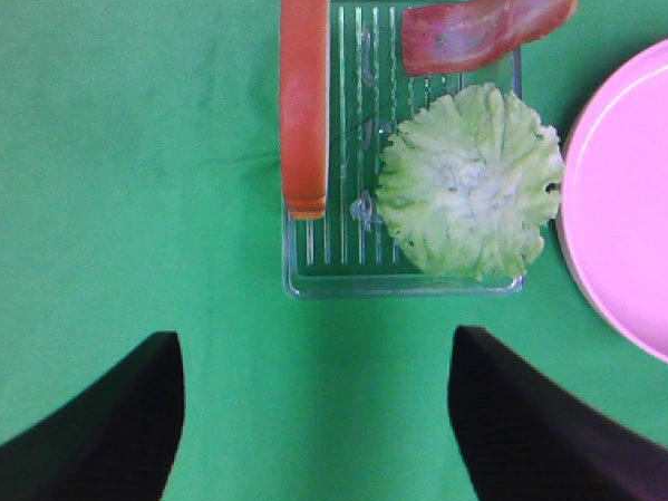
In this image, the plate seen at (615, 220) sits on the gripper's right.
In this image, the lettuce sits on the gripper's right.
Counting only the direction the gripper points, the plate is ahead of the jaw tips by 220 millimetres.
Only counting the approach direction, the lettuce is forward of the fingertip plane by 216 millimetres.
